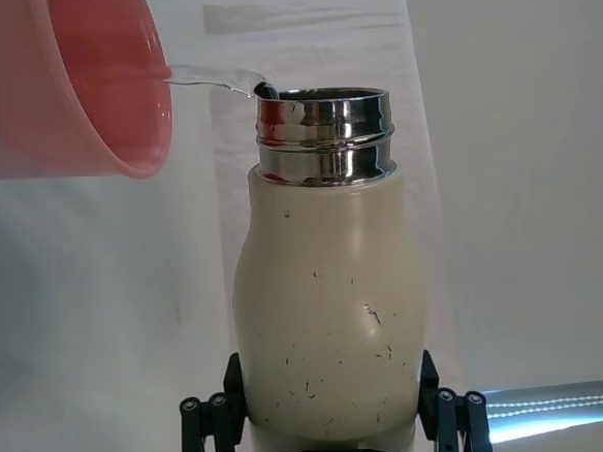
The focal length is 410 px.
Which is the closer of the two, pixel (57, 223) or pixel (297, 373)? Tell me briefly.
Going with pixel (297, 373).

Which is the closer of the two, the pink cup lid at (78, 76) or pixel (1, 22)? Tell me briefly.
Going with pixel (1, 22).

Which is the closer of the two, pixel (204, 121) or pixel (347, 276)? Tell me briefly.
Going with pixel (347, 276).

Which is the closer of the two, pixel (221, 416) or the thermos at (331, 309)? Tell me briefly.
Going with the thermos at (331, 309).

